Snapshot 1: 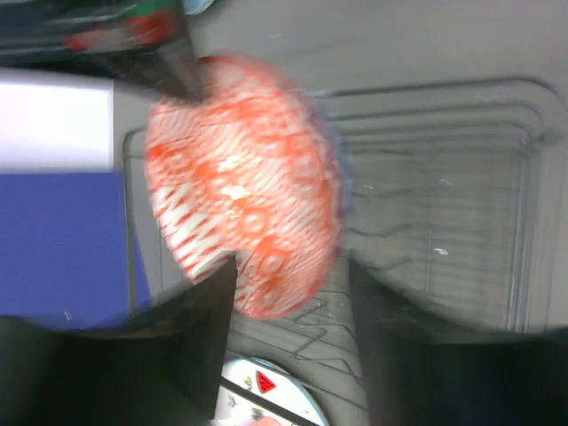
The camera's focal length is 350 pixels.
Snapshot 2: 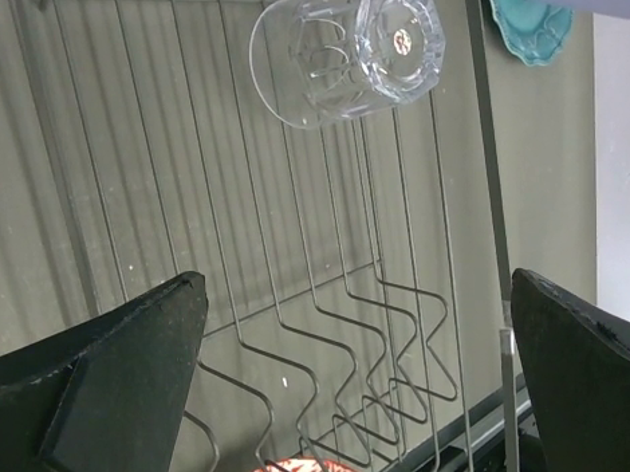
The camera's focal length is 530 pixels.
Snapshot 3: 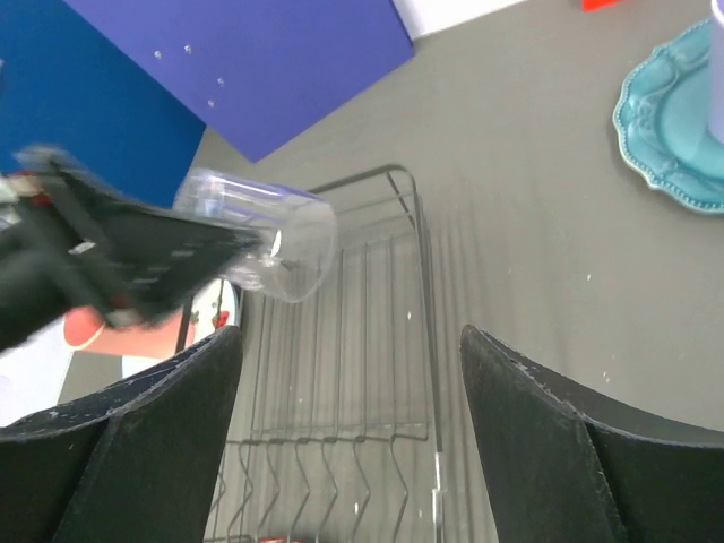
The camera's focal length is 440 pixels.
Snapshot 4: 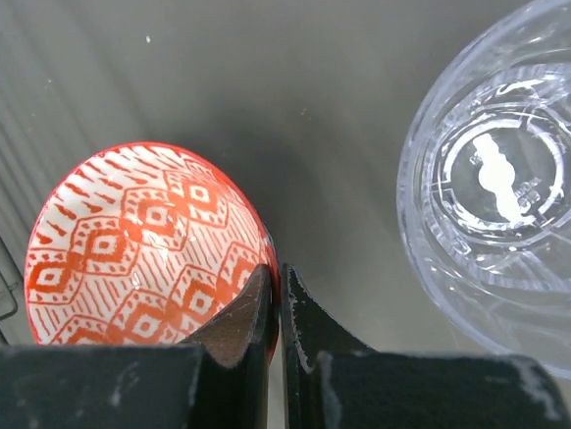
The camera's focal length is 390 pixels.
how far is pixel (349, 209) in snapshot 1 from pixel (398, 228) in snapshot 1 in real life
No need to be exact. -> 0.05 m.
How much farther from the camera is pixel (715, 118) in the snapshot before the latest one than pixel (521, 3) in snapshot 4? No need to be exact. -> 0.20 m.
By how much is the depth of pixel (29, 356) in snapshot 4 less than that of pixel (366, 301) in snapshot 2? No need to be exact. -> 0.39 m.
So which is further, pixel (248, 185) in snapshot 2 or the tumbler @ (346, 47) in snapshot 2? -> Pixel (248, 185) in snapshot 2.
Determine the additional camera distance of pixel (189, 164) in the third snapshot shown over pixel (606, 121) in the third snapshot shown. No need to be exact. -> 0.32 m.
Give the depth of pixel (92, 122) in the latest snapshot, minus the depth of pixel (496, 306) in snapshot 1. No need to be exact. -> -0.07 m.
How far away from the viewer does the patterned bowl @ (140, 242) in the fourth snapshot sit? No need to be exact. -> 0.18 m.
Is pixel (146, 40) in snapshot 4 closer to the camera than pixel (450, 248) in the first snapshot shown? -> Yes.
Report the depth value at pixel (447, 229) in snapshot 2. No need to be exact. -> 0.49 m.
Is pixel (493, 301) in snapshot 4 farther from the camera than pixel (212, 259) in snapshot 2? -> No.
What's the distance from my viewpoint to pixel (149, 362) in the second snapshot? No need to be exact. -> 0.11 m.
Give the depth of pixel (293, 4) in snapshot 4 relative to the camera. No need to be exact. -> 0.17 m.
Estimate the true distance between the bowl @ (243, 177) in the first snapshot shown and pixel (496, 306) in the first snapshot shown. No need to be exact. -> 0.25 m.
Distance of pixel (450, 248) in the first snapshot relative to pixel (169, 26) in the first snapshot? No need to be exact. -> 0.28 m.
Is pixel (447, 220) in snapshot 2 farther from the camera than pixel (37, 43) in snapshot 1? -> Yes.
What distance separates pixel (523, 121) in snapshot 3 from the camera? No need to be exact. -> 0.48 m.
